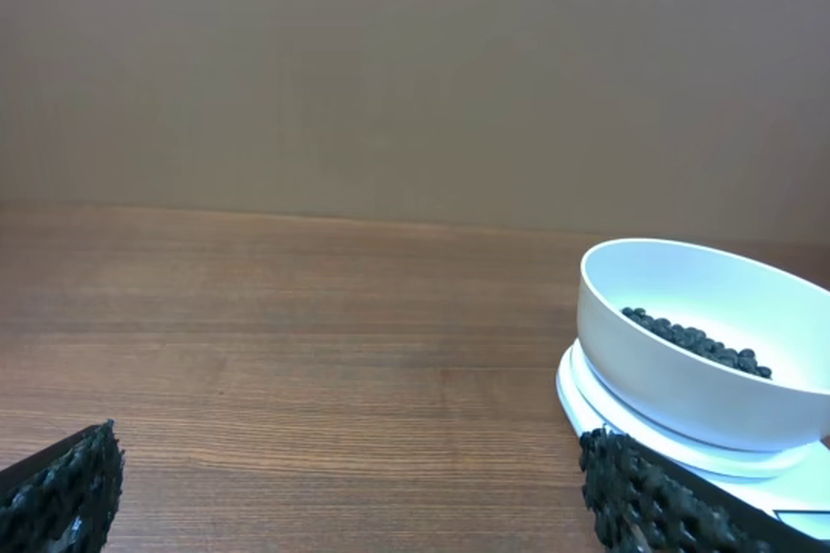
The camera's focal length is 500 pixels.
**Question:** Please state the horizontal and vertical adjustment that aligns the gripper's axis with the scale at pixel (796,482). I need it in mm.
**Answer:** To center the scale at pixel (796,482) on the tool axis, the gripper moves 248 millimeters to the right and 158 millimeters down.

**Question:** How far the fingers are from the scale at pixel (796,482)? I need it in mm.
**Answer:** Around 322 millimeters to the scale at pixel (796,482).

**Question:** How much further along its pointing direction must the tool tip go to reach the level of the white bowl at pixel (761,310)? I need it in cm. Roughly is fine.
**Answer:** Around 23 centimeters forward.

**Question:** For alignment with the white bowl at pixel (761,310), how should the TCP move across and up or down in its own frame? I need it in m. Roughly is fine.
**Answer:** Shift 0.28 meters to the right and 0.10 meters down.

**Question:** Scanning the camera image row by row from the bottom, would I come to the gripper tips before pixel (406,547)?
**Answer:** No.

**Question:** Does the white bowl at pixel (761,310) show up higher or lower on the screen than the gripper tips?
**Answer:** In the photo, the white bowl at pixel (761,310) appears higher than the gripper tips.

